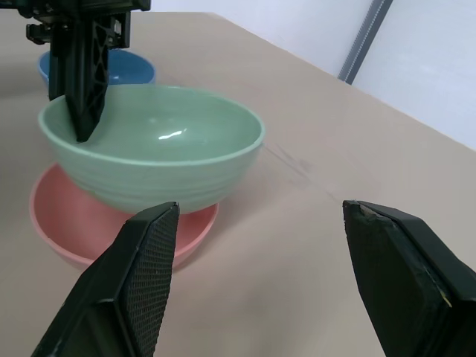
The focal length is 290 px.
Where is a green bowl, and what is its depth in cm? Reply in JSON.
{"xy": [164, 144], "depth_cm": 25.3}
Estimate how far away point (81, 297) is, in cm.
5.8
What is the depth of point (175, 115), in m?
0.260
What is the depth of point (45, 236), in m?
0.175
